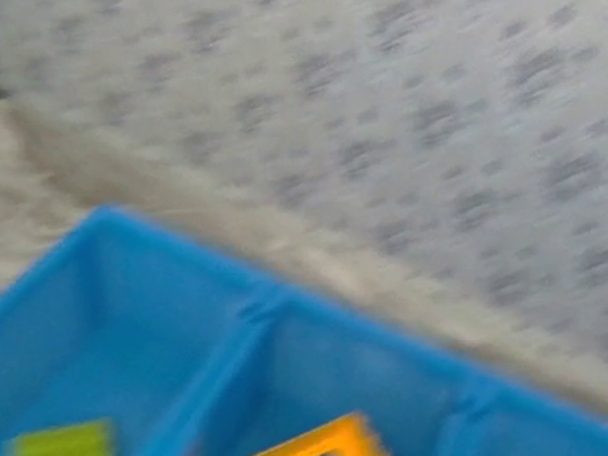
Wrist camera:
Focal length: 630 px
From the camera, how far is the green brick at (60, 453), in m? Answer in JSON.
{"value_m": 0.415}

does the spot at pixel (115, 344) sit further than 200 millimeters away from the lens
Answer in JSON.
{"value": true}

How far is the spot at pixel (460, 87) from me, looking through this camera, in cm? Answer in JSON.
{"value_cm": 51.7}

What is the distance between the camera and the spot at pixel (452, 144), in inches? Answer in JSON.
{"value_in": 21.4}

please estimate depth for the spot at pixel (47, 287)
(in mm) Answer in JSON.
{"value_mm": 431}

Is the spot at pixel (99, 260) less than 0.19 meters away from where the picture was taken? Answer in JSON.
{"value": false}

